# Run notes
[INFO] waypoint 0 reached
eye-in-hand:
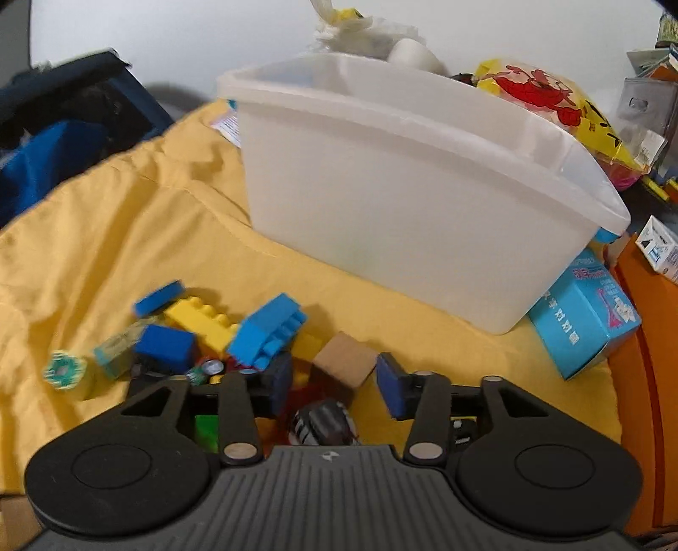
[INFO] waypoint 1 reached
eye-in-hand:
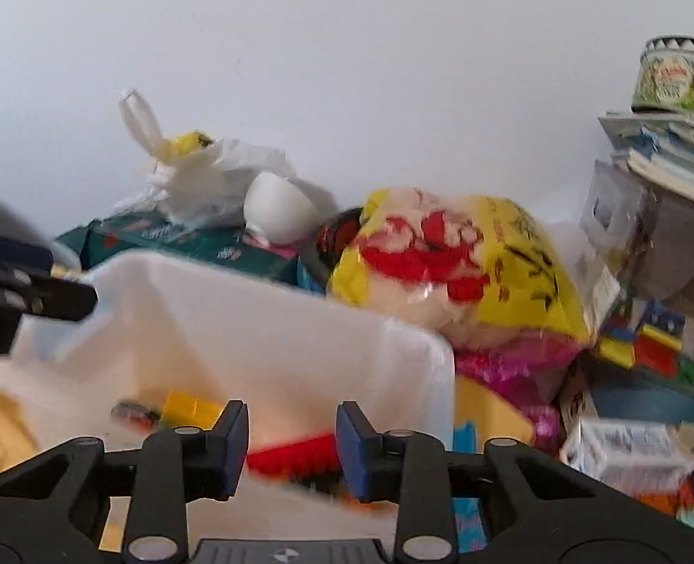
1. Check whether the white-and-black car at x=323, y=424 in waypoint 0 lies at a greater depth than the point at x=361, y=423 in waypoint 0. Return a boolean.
false
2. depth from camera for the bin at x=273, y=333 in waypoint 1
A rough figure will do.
about 365 mm
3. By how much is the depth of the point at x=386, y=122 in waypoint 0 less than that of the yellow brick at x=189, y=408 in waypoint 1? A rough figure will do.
237 mm
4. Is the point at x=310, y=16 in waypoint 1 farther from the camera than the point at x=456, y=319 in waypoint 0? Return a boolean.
true
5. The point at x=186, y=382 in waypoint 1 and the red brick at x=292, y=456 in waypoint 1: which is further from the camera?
the point at x=186, y=382 in waypoint 1
